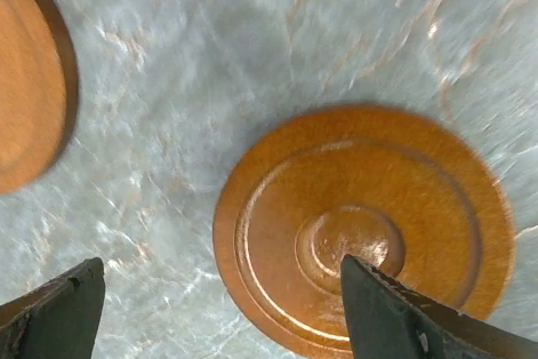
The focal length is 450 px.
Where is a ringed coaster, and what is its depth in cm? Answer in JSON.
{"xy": [374, 183], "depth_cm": 15.9}
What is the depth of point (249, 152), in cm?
16.5
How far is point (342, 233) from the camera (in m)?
0.172
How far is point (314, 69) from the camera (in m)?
0.158
